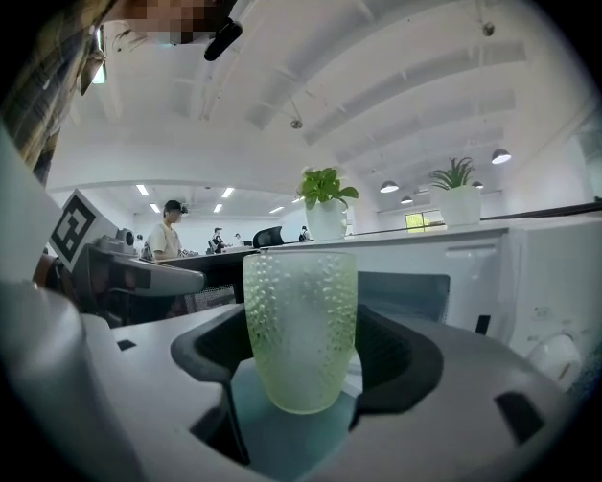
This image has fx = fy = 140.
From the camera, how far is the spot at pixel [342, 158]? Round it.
4.0 meters.

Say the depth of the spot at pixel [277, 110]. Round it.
1.8 meters.

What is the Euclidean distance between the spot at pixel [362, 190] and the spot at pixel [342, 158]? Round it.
1.5 meters.

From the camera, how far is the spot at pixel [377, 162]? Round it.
3.8 meters.

